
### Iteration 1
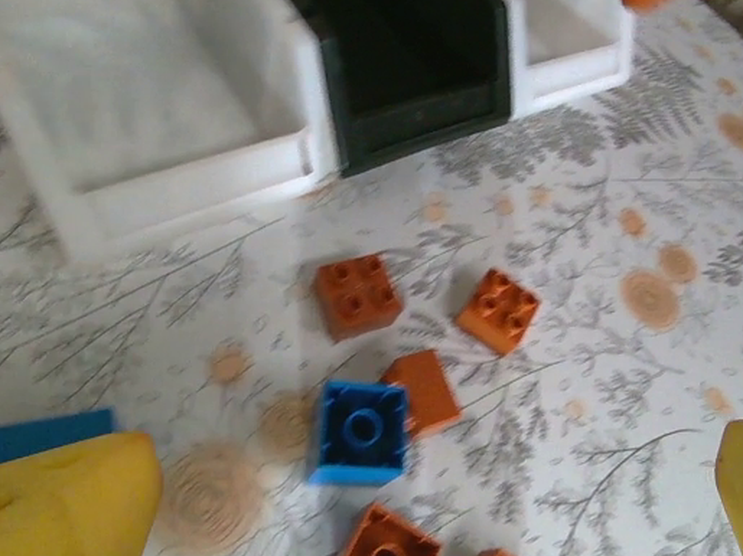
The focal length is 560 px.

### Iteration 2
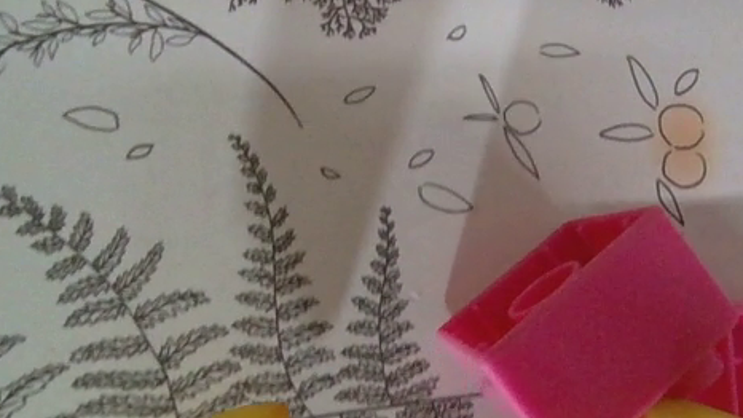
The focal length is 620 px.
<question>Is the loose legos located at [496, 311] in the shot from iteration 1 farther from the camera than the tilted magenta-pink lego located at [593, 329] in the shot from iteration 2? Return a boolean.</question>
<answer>true</answer>
